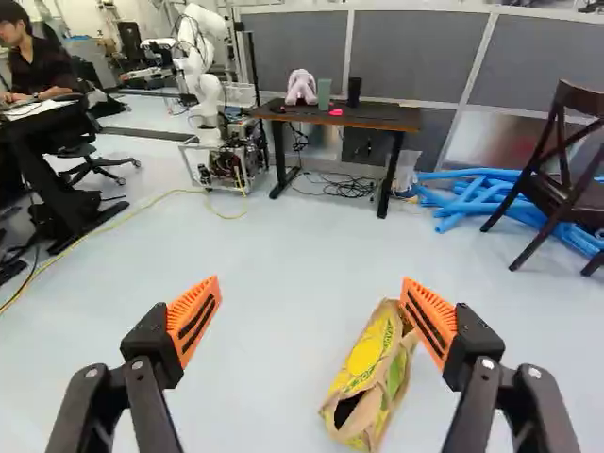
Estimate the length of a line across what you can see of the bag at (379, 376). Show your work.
Real span ≈ 23.1 cm
Edge pixels: (345, 360), (405, 389)
Apparent span = √((405 - 345)² + (389 - 360)²) = 67 px
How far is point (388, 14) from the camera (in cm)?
144.3
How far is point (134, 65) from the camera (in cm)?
530.5
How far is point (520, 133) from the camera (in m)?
1.631
